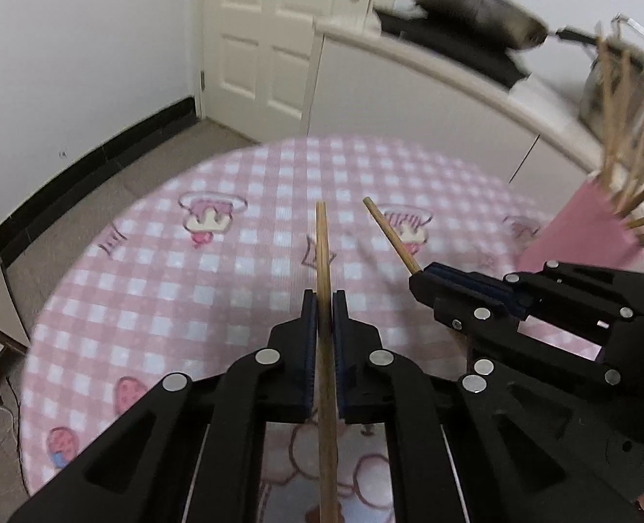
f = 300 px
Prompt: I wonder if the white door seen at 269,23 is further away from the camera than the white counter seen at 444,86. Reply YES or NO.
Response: YES

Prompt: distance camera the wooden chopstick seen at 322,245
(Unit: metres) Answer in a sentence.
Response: Seen from the camera, the wooden chopstick seen at 322,245 lies at a depth of 0.149 m.

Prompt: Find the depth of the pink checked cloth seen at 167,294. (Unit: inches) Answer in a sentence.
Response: The range from the camera to the pink checked cloth seen at 167,294 is 6.8 in.

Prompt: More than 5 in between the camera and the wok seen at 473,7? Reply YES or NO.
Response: YES

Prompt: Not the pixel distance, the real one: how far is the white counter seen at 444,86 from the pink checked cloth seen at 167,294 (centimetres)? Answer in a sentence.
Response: The distance from the white counter seen at 444,86 to the pink checked cloth seen at 167,294 is 43.3 cm.

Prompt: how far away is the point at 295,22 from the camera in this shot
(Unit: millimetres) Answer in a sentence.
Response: The point at 295,22 appears at a camera distance of 829 mm.

